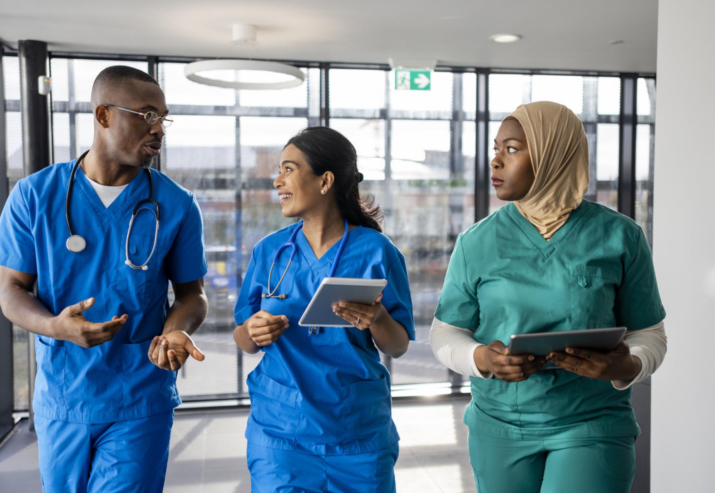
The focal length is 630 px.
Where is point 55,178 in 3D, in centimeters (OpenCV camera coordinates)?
(-89, -20, 187)

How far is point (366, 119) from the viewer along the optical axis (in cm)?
527

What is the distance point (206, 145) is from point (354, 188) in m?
3.33

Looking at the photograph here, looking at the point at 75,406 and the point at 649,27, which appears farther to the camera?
the point at 649,27

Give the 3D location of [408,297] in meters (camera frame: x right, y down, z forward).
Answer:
(0.15, 0.15, 1.90)

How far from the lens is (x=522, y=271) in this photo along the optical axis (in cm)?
157

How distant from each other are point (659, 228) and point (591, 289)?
112 centimetres

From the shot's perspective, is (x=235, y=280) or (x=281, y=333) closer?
(x=281, y=333)

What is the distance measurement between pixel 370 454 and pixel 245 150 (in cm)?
376

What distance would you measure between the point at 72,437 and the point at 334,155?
1.09 metres

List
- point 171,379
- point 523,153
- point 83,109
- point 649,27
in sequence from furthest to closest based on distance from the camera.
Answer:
1. point 83,109
2. point 649,27
3. point 171,379
4. point 523,153

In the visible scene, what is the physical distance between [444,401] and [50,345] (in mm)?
3964

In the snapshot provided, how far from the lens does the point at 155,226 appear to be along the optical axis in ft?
6.16

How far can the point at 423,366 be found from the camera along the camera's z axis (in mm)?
5426

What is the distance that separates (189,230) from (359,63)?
3.52 metres

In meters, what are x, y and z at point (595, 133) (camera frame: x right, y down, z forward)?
(2.06, -0.98, 5.50)

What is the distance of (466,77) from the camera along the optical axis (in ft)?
17.5

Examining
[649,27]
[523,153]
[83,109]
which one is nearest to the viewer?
[523,153]

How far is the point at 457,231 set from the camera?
5.51 m

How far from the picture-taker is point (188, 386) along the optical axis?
5.05 m

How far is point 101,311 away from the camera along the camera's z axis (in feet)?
5.87

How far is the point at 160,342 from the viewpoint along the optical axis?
165 cm

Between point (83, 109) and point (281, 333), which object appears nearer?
point (281, 333)
